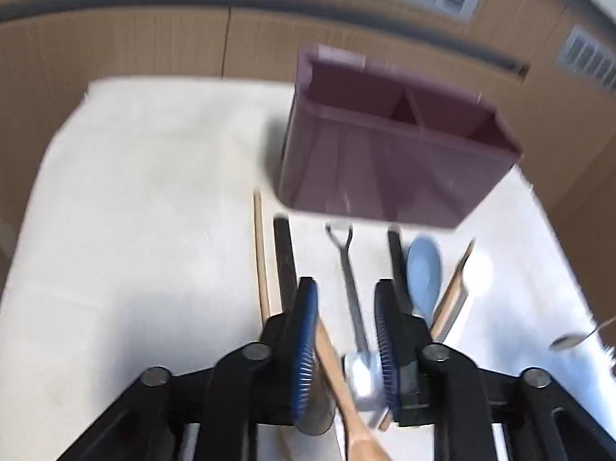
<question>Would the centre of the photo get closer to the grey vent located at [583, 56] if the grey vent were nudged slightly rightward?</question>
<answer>no</answer>
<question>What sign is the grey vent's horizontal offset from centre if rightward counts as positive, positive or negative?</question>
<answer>positive</answer>
